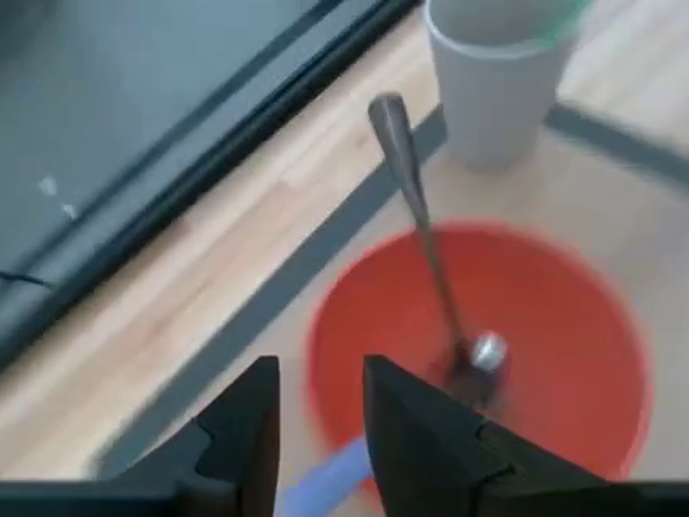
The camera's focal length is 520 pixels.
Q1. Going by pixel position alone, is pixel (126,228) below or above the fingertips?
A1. above

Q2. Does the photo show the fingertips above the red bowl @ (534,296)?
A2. no

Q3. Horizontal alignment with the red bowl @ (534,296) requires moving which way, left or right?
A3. right

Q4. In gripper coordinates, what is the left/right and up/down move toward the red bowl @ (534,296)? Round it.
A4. right 13 centimeters; down 4 centimeters

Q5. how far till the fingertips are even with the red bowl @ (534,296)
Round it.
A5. around 17 centimeters

